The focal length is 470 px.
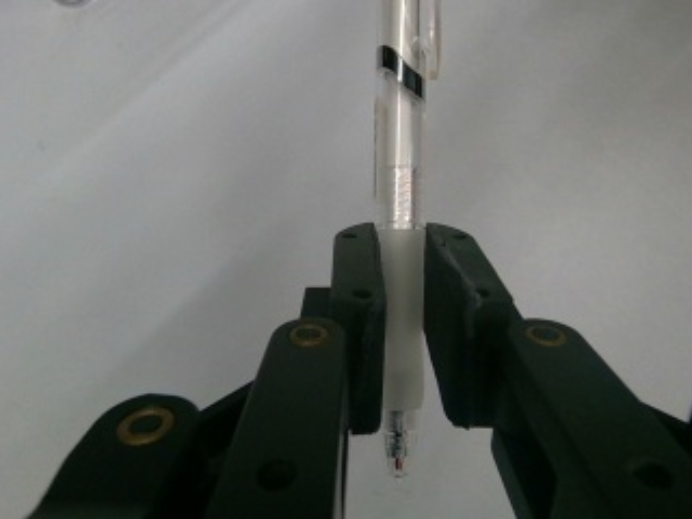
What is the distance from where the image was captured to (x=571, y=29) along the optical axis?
195 millimetres

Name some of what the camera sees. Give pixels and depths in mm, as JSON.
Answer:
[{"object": "slim ballpoint pen", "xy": [403, 163], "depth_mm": 101}]

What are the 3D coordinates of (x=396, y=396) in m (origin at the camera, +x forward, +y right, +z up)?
(0.106, 0.012, -0.031)

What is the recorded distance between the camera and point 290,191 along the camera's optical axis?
174 mm

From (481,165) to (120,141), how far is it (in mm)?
135

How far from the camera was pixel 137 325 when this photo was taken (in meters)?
0.164

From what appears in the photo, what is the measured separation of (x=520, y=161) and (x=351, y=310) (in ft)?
0.429

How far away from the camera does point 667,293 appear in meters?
0.179

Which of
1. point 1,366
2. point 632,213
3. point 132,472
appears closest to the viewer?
point 132,472

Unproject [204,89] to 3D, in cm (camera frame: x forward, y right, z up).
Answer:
(17.8, -5.3, 6.4)

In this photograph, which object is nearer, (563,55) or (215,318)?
(215,318)

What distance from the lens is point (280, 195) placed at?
0.174 m

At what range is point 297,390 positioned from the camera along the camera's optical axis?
64 millimetres

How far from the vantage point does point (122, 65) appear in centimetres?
17.8

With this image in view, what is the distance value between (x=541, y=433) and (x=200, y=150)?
5.99 inches

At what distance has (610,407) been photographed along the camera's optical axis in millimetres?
59

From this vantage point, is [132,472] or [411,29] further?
[411,29]

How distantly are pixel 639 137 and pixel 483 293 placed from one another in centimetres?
15.5
